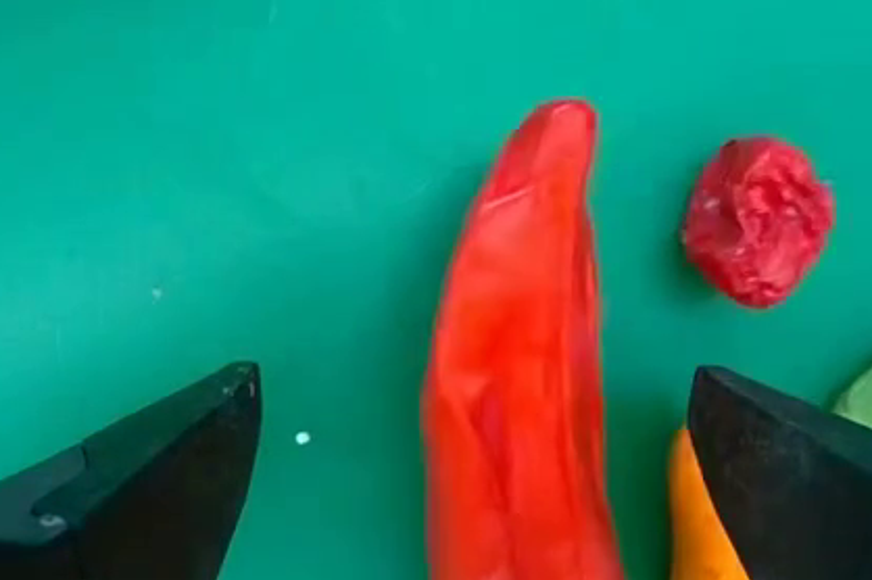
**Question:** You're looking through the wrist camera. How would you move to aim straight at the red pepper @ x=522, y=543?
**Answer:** 0.011 m right, then 0.023 m down

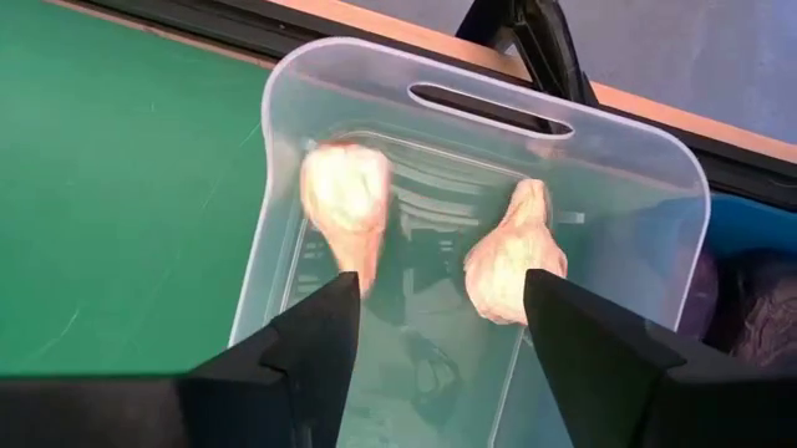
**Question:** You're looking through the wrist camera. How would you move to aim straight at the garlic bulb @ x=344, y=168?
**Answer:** 0.031 m left, then 0.020 m up

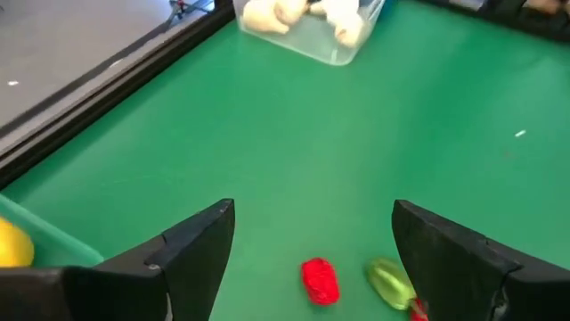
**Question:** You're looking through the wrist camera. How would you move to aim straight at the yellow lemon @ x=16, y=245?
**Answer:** 0.204 m left, then 0.069 m down

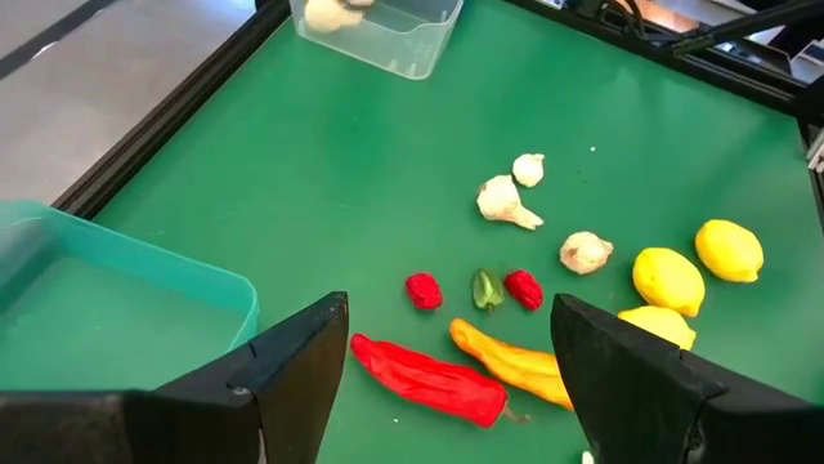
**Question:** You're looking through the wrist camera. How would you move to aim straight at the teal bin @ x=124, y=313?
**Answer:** 0.230 m left, then 0.105 m down

